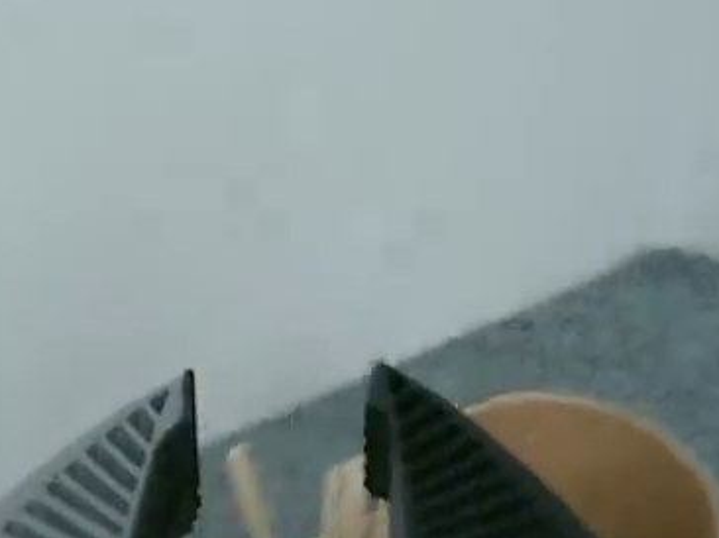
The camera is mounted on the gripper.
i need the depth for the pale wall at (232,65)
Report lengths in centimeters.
About 42.6 centimeters.
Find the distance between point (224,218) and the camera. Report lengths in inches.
About 18.2 inches.
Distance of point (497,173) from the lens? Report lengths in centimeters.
About 57.8 centimeters.
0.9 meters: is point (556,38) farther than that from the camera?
No.
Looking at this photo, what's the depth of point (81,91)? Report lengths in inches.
About 15.1 inches.
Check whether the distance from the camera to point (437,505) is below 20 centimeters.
Yes.
